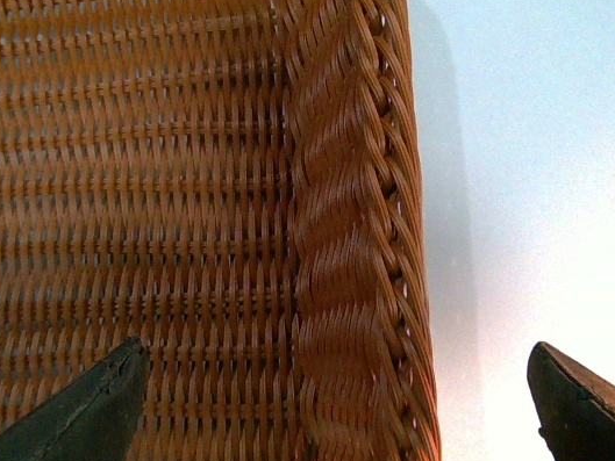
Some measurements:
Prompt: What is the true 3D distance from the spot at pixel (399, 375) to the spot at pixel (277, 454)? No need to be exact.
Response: 0.08 meters

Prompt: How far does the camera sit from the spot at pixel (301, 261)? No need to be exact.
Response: 0.17 meters

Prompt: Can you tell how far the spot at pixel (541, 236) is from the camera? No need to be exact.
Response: 0.19 meters

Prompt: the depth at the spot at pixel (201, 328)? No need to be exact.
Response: 0.17 meters

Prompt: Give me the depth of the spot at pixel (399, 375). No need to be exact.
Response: 0.11 meters

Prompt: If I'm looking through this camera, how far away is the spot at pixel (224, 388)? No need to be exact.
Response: 0.17 meters

